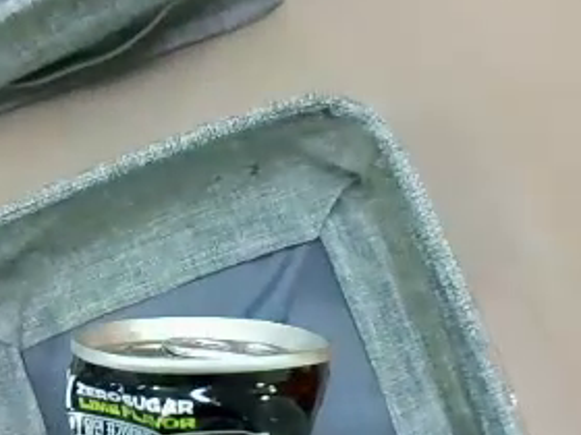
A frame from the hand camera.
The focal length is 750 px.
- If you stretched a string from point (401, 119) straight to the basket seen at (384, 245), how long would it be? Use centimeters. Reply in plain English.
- Point (401, 119) and the basket seen at (384, 245) sit about 7.7 cm from each other.
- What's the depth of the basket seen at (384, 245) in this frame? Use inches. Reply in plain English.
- From where the picture was taken, the basket seen at (384, 245) is about 14.1 in away.
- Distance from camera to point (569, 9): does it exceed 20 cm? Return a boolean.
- True
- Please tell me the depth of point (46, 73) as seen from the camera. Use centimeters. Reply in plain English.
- The range from the camera to point (46, 73) is 36.0 cm.
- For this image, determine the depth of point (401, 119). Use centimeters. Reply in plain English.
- Measured from the camera, point (401, 119) is 39.4 cm away.
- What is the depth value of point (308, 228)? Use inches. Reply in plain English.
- In camera coordinates, point (308, 228) has a depth of 14.3 in.
